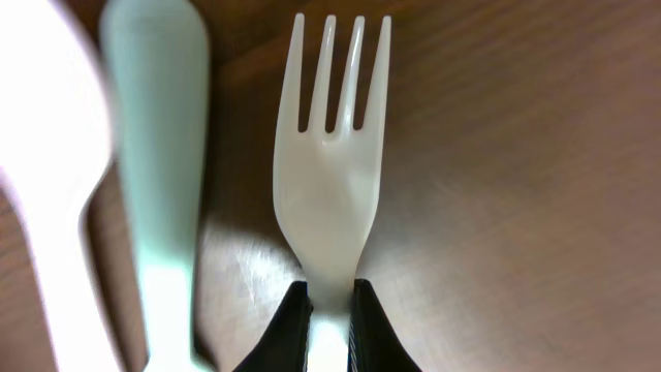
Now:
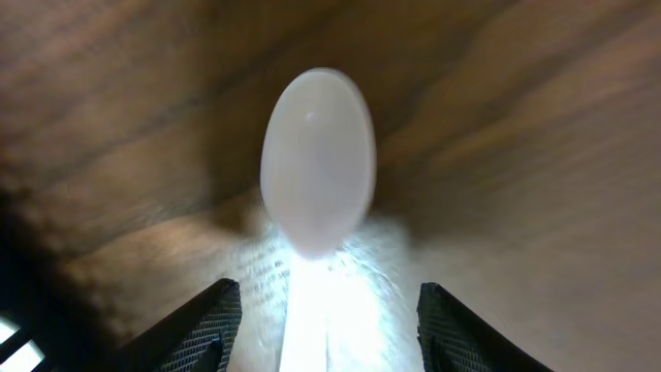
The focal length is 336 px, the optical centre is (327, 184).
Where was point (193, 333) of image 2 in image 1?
on the gripper
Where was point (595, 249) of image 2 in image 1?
[405, 206]
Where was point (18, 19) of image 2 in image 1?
out of view
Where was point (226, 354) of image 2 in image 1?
on the gripper
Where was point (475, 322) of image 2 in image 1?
on the gripper
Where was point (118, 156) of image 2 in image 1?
out of view
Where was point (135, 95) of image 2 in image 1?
out of view
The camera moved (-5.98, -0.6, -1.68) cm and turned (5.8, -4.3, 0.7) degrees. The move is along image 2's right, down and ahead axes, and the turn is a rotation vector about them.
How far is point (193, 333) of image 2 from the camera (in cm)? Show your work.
Same point in image 1: it moves with the camera, so can't triangulate
Depth by eye ≈ 6.9 cm
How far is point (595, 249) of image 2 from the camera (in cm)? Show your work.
Same point in image 1: (405, 206)
Lens distortion: small
With the camera's turn undone = (405, 206) rotated by (-5.8, 4.3, -0.7) degrees = (434, 240)
Parallax in x = 434 - 595 = -161 px
Pixels from centre = 434 - 327 = 107 px
Depth = (focal length · move right - pixels from centre · move ahead) / parallax = (336 · (-5.98) - 107 · (-1.68)) / (-161) = (-2009.28 - (-179.76)) / (-161) = -1829.52 / (-161) = 11.4 cm
